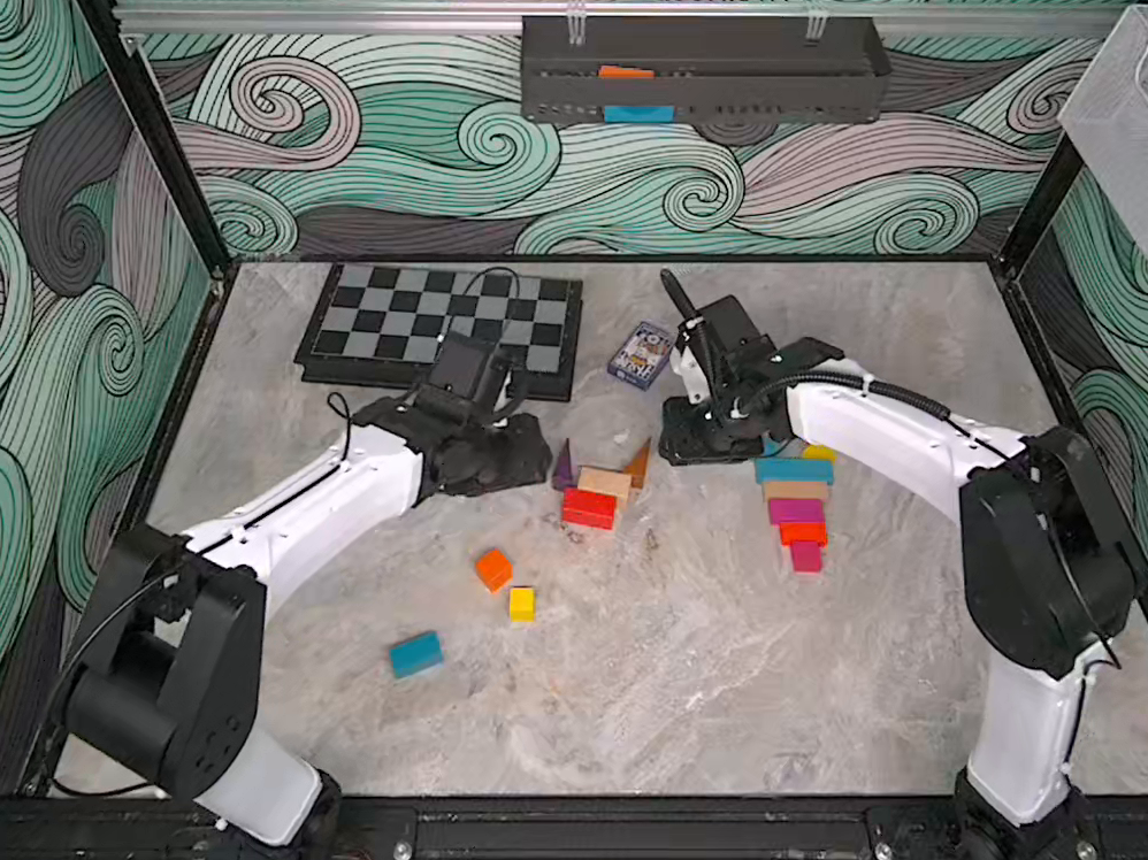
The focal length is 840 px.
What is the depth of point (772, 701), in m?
0.842
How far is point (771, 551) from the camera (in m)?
0.944
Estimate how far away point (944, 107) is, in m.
1.085
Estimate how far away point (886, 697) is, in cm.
84.2
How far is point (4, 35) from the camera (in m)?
0.823
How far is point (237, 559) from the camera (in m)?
0.475
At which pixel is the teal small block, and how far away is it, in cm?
(426, 651), 85.7 cm
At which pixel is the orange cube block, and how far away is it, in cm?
(495, 570), 90.1 cm
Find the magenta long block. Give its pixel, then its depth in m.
(782, 509), 0.979 m
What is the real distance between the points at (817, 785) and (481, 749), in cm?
32.1
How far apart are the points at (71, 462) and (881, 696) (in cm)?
89.7
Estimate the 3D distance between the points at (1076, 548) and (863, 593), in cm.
41.5
